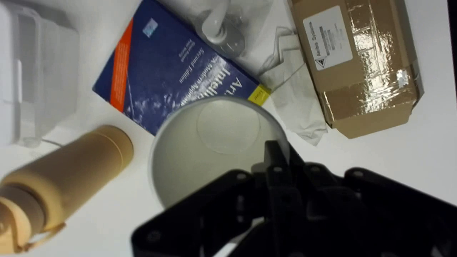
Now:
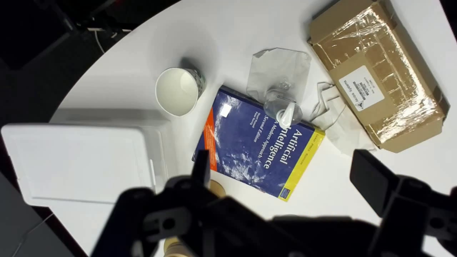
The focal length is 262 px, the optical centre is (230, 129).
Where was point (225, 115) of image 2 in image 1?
[148, 35]
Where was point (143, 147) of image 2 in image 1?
[4, 35]
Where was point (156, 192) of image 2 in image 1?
[19, 112]
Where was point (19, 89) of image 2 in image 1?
out of view
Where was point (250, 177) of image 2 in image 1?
hidden
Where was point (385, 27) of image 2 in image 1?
out of view
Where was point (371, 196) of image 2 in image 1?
on the gripper
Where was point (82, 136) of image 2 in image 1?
out of view
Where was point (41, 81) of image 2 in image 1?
out of view
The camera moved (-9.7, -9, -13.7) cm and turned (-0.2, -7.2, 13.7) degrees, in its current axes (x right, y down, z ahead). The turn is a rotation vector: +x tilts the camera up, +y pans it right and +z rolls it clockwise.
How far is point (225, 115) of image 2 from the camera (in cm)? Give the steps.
Same point in image 1: (148, 35)
Lens distortion: small
With the camera's turn undone = (148, 35) rotated by (0.2, 7.2, -13.7) degrees = (164, 55)
Shift in x = 164 - 225 = -61 px
Pixels from centre = 164 - 230 = -66 px
Depth = (focal length · move right - pixels from centre · move ahead) / shift = (262 · (-9.7) - (-66) · (-13.7)) / (-61) = (-2541.4 - 904.2) / (-61) = -3445.6 / (-61) = 56.5 cm
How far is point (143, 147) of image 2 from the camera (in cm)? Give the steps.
Same point in image 1: (4, 35)
Lens distortion: small
With the camera's turn undone = (4, 35) rotated by (0.2, 7.2, -13.7) degrees = (42, 90)
Shift in x = 42 - 143 = -101 px
Pixels from centre = 42 - 230 = -188 px
Depth = (focal length · move right - pixels from centre · move ahead) / shift = (262 · (-9.7) - (-188) · (-13.7)) / (-101) = (-2541.4 - 2575.6) / (-101) = -5117 / (-101) = 50.7 cm
